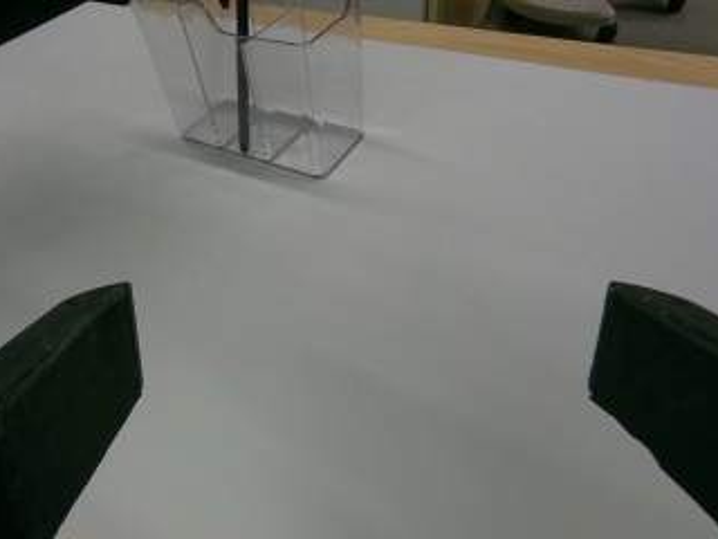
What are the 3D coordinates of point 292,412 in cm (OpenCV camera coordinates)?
(-2.8, 6.0, 20.3)

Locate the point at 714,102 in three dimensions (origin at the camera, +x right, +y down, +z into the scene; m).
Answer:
(0.232, -0.110, 0.338)

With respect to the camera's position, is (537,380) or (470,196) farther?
(470,196)

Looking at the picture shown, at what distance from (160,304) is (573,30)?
191.1 centimetres

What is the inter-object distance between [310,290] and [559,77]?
0.262m

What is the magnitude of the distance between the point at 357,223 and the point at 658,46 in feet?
5.962

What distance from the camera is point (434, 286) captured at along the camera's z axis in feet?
0.805

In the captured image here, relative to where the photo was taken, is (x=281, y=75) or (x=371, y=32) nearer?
(x=281, y=75)

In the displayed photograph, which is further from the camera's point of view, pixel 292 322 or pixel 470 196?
pixel 470 196

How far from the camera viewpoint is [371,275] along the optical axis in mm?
252

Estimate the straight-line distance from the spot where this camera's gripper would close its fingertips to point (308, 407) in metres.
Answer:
0.107

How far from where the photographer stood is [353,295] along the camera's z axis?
24.4 cm

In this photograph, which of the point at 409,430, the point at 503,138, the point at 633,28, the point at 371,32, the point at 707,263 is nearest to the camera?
the point at 409,430

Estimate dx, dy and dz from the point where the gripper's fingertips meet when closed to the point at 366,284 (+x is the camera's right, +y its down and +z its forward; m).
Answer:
(0.004, 0.001, 0.136)

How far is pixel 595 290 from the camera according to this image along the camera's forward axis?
9.43 inches

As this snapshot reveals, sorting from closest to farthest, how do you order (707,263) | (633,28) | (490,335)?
(490,335) < (707,263) < (633,28)

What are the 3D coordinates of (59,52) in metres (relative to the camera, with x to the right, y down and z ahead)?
(-0.306, -0.222, 0.472)

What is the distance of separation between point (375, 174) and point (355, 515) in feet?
0.653

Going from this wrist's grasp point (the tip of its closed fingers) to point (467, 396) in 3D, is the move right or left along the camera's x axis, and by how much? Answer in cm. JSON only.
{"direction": "right", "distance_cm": 4.5}

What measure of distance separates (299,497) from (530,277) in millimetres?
149

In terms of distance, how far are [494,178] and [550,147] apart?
49 mm

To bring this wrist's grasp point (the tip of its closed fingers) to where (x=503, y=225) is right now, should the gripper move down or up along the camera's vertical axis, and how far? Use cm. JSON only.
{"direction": "up", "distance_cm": 3.0}

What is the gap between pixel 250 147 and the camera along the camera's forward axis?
31.5 cm

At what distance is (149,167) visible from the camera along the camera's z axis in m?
0.328

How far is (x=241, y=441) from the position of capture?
0.195 m

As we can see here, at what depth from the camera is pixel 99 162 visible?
336mm

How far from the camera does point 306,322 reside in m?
0.234
